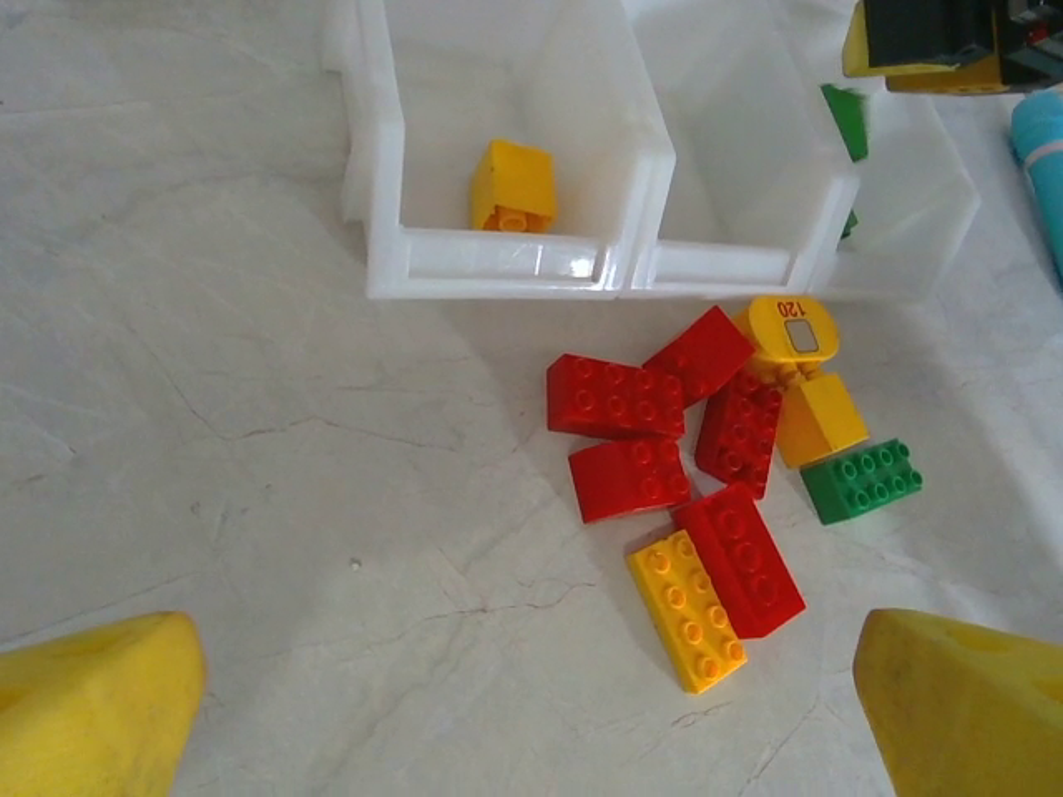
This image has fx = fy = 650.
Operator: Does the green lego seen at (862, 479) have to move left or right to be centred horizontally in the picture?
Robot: left
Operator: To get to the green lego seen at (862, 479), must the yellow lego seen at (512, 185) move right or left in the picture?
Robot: right
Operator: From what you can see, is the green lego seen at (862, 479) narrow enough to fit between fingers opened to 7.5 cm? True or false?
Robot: True.
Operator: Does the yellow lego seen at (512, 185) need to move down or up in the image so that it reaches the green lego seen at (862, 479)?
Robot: down
